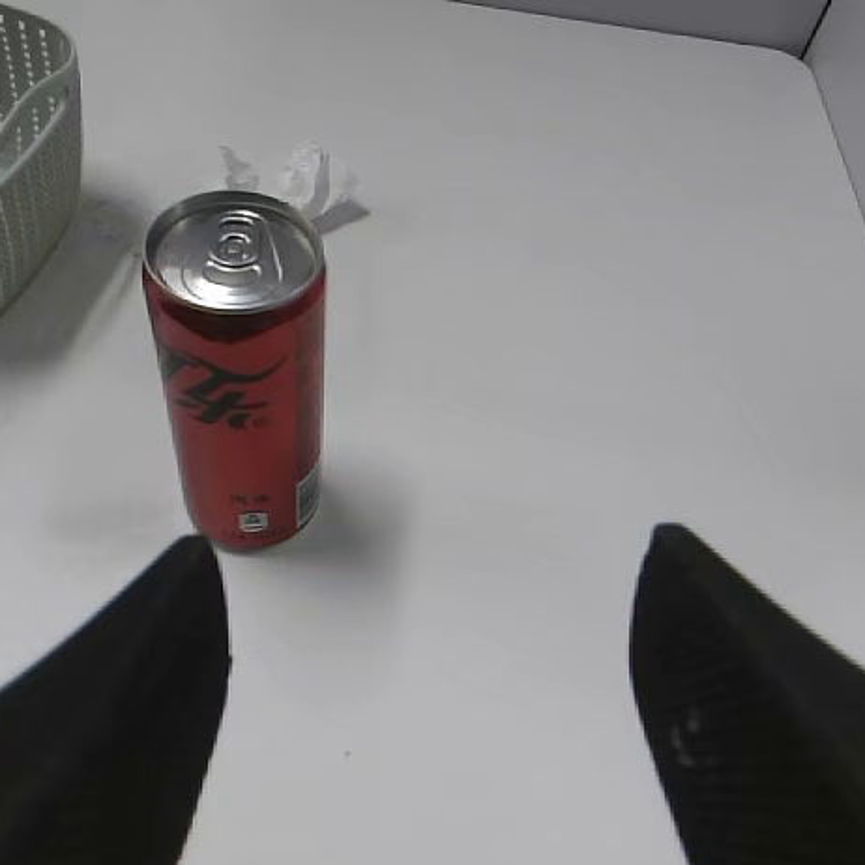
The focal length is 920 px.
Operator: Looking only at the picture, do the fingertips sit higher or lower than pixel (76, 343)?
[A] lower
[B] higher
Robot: [A] lower
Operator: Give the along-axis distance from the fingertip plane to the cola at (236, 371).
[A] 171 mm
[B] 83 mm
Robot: [A] 171 mm
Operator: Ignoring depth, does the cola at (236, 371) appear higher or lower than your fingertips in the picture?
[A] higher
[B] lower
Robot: [A] higher
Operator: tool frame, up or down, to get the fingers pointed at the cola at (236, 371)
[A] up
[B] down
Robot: [B] down
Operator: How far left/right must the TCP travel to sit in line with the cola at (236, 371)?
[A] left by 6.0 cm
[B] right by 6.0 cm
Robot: [A] left by 6.0 cm
